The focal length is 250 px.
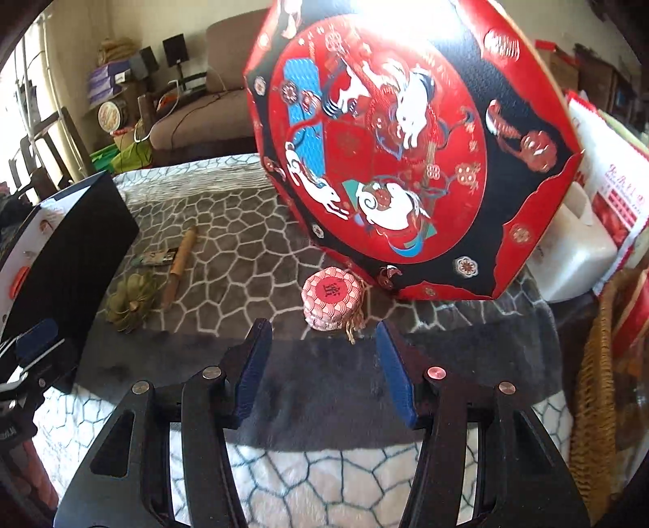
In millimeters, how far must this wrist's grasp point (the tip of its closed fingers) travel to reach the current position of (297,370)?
78

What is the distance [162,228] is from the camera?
310 millimetres

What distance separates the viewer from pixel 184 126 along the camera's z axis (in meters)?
0.767

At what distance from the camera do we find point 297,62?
0.405 ft

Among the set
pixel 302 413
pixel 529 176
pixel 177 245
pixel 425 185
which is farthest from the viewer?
pixel 177 245

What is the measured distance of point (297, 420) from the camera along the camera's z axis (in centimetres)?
15.9

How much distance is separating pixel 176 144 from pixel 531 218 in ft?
3.590

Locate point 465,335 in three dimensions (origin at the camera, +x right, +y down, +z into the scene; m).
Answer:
(0.128, 0.066, 0.193)

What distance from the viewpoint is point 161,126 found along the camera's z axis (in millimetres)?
766

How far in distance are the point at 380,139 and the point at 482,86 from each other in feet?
0.220

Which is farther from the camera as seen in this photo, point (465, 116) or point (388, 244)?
point (388, 244)

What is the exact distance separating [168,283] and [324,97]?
244 millimetres

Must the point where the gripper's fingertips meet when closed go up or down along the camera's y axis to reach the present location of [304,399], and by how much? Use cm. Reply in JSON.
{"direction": "down", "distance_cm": 6.7}

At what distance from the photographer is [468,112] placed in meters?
0.083

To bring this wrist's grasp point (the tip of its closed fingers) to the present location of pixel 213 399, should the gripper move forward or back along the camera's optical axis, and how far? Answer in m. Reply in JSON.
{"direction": "back", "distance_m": 0.066}

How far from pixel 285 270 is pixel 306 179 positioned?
0.095m

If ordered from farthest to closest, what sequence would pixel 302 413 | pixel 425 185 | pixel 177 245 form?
pixel 177 245, pixel 302 413, pixel 425 185

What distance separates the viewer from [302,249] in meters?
0.269

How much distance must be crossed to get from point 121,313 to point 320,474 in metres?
0.264

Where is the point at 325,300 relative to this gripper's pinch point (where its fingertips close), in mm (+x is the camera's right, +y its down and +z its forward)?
(1, -8, 55)

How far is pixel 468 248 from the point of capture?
13.1 cm

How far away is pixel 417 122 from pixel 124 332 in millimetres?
320

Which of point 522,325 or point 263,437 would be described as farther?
point 522,325

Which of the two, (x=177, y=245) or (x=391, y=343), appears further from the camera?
(x=177, y=245)

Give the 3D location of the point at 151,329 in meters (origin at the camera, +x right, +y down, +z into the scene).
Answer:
(-0.176, 0.069, 0.208)

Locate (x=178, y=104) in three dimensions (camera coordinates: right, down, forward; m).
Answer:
(-0.737, -0.804, 0.942)

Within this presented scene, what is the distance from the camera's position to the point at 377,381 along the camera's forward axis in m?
0.176
